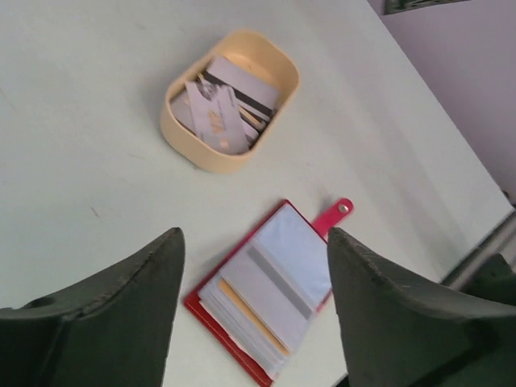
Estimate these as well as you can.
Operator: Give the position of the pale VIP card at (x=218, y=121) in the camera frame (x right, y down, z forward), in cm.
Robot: (-4.2, -7.5, 35.5)
